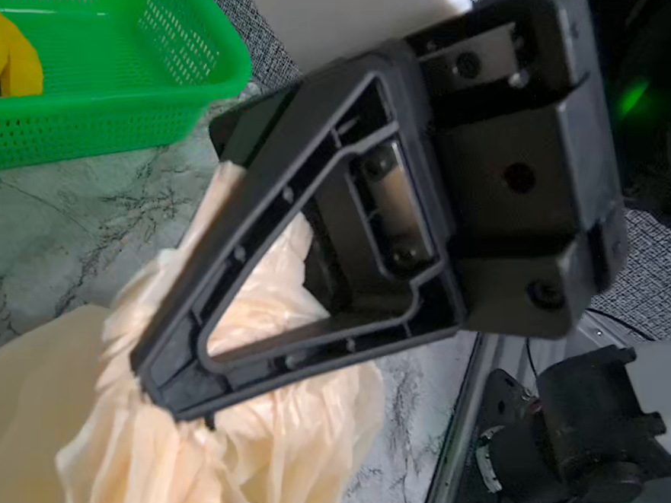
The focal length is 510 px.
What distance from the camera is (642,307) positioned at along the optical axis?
0.706 metres

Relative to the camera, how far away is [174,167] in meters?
0.480

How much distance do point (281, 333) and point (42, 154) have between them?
14.35 inches

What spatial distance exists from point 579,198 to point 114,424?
100 millimetres

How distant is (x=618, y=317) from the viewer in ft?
2.371

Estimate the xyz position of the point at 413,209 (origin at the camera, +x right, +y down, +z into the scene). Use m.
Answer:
(0.016, -0.009, 0.120)

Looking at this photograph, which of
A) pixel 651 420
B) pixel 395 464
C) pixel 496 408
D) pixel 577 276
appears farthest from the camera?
pixel 496 408

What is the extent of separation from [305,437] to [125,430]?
4.7 centimetres

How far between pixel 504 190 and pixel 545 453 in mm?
347

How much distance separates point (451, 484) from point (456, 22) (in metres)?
0.402

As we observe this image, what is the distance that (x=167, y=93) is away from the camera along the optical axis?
0.396 m

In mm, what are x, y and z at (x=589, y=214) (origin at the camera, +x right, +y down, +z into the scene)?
(51, -7, 119)

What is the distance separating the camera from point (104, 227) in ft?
1.320

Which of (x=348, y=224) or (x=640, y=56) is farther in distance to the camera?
(x=640, y=56)

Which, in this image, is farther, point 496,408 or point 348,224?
point 496,408

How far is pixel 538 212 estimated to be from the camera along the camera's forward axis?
121mm

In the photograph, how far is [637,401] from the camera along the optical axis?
0.371 metres

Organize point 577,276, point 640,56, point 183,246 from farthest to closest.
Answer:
point 640,56 → point 577,276 → point 183,246

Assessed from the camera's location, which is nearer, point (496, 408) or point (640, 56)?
point (640, 56)

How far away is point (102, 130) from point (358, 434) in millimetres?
360

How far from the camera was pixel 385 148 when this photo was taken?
11.5 cm

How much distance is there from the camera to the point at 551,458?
0.411m

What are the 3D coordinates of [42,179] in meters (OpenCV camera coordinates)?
(-0.248, -0.057, 0.393)
